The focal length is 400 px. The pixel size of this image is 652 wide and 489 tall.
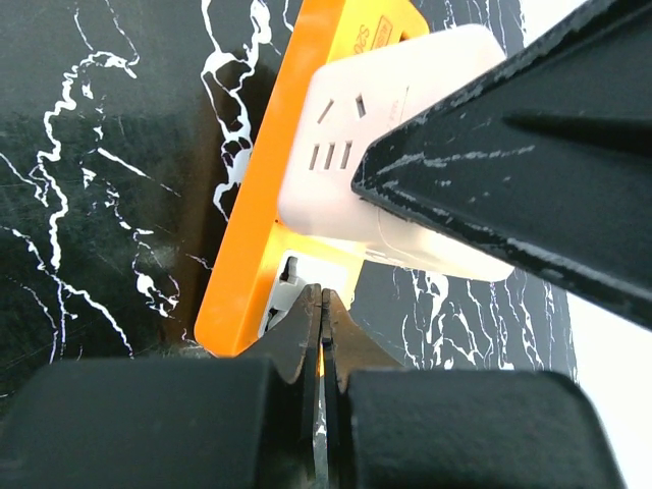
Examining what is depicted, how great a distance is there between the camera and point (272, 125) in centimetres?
14.2

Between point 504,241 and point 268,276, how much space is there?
8.5 cm

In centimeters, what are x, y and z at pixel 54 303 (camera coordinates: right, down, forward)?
(-8.8, 1.8, 12.7)

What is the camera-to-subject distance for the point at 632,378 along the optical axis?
1.602 ft

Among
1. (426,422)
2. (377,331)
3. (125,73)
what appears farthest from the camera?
(377,331)

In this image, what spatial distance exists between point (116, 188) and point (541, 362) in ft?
1.39

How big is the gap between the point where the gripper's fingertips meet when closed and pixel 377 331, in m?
0.10

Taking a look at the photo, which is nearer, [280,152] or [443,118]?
[443,118]

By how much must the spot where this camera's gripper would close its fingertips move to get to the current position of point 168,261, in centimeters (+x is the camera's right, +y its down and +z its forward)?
(-5.9, -1.4, 0.3)

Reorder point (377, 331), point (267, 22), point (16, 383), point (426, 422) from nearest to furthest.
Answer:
1. point (426, 422)
2. point (16, 383)
3. point (267, 22)
4. point (377, 331)

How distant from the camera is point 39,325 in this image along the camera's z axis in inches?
4.87

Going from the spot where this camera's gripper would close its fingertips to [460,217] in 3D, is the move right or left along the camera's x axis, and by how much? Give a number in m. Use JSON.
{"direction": "right", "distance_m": 0.026}

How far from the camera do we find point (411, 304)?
25.7cm

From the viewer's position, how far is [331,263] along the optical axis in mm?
155

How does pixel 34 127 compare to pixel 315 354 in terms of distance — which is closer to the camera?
pixel 315 354

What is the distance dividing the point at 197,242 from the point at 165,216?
0.053ft

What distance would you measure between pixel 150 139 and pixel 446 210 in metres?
0.12

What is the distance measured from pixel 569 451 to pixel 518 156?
48mm

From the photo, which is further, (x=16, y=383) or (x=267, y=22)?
(x=267, y=22)

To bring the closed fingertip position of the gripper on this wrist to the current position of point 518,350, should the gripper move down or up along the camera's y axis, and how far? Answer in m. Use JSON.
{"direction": "down", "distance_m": 0.077}

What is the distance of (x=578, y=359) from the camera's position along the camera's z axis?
0.49m

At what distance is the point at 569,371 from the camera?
470mm

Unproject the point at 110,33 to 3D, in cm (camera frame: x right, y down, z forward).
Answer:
(-7.8, -7.7, 14.1)

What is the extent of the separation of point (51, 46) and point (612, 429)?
0.69 metres

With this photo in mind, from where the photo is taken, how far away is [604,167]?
0.184 feet

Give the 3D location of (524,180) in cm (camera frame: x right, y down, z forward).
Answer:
(3.2, -1.1, 6.3)

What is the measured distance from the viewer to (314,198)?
11.0 centimetres
